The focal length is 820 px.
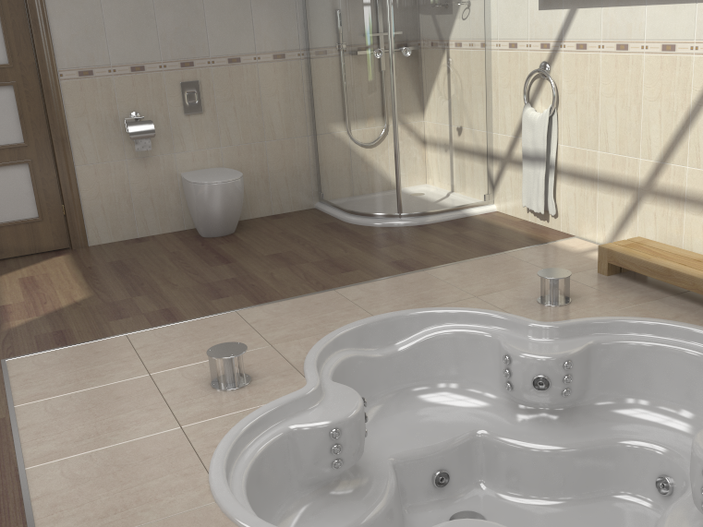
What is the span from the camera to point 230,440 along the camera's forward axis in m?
2.59

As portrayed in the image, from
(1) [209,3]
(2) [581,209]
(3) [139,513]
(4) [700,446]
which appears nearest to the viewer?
(3) [139,513]

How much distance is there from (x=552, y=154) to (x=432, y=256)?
0.93 metres

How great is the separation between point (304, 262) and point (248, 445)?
1.90 metres

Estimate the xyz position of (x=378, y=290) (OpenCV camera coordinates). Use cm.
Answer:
(13, 13, 395)

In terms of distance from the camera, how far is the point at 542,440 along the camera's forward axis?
3.25m

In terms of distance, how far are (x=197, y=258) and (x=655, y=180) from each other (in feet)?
8.22

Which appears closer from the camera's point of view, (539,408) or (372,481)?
(372,481)

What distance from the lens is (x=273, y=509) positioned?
2.76 meters

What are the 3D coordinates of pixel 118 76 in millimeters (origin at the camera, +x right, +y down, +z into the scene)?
(-1395, -1124, 4980)

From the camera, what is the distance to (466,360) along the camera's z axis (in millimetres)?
3557

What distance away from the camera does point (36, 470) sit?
2.55m

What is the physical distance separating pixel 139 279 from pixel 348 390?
5.94ft

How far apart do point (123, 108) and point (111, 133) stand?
0.55 ft

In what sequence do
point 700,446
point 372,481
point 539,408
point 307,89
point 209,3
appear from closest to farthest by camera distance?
point 700,446
point 372,481
point 539,408
point 209,3
point 307,89

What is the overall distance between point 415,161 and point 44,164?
221 centimetres

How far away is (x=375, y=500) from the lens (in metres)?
2.94

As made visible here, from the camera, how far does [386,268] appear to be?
4281 millimetres

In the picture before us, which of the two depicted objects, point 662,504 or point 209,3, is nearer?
point 662,504

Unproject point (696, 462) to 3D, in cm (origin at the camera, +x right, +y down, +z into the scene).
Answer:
(106, 61, 247)

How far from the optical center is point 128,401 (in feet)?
9.73

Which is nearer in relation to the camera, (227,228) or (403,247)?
(403,247)

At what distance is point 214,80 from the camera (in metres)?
5.23
